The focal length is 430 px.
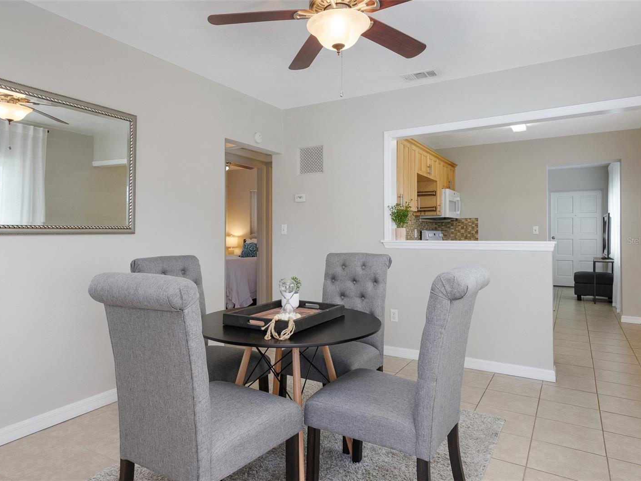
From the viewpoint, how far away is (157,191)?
3.19 metres

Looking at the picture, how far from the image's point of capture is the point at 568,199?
879 centimetres

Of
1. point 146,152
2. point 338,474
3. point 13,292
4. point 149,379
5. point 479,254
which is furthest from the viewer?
point 479,254

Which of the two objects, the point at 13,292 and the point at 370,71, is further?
the point at 370,71

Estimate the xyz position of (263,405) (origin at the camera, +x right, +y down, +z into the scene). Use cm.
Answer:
(-22, 61, 158)

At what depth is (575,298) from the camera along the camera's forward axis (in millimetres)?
7480

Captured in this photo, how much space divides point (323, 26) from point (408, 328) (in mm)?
2832

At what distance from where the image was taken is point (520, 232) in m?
6.50

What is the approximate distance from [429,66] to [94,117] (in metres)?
2.55

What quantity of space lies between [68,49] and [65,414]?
228 centimetres

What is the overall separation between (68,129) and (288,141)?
7.74 ft

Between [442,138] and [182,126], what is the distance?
4.03 meters

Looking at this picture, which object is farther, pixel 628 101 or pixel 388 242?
pixel 388 242

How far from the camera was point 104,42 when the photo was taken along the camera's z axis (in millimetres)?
2826

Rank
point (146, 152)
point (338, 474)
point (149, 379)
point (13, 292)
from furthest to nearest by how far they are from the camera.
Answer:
point (146, 152), point (13, 292), point (338, 474), point (149, 379)

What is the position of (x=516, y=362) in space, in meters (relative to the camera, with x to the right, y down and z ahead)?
(1.61, 1.00, 3.56)

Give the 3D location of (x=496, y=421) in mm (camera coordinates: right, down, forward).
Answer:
(1067, 1095, 2622)

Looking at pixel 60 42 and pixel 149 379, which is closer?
pixel 149 379

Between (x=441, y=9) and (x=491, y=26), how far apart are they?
17.6 inches

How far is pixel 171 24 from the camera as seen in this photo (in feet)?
8.95

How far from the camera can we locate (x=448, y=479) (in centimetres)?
198

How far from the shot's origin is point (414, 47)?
227cm

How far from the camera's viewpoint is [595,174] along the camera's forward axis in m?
8.48
